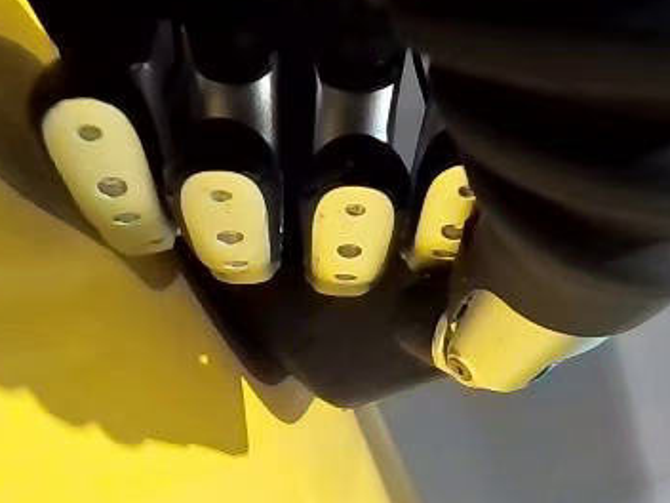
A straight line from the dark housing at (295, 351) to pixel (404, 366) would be 26 millimetres long.
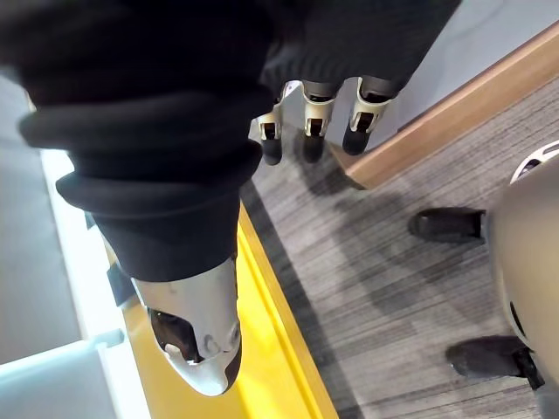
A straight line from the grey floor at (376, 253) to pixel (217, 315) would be 587 millimetres long.
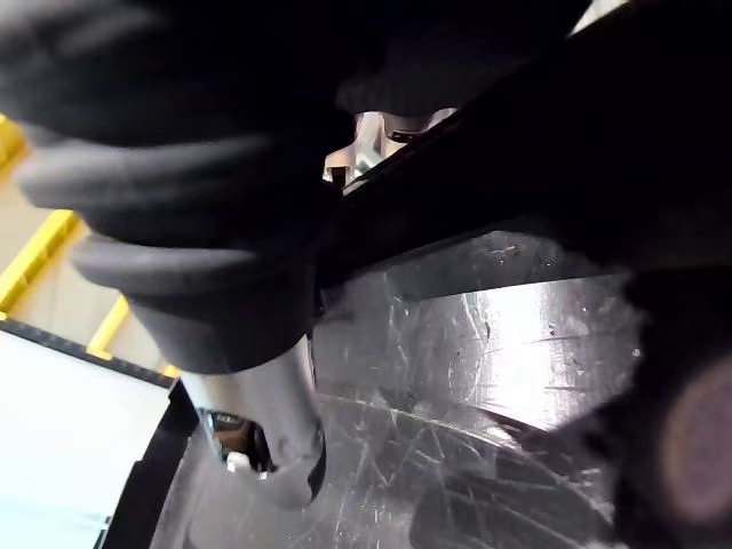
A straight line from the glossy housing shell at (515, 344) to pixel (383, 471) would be 55 millimetres long.
